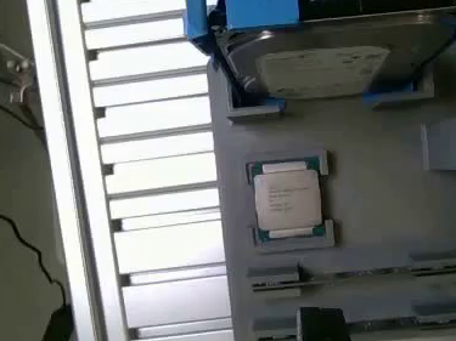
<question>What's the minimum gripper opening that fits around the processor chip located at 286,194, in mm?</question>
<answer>43mm</answer>
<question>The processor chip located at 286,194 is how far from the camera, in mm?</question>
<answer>312mm</answer>
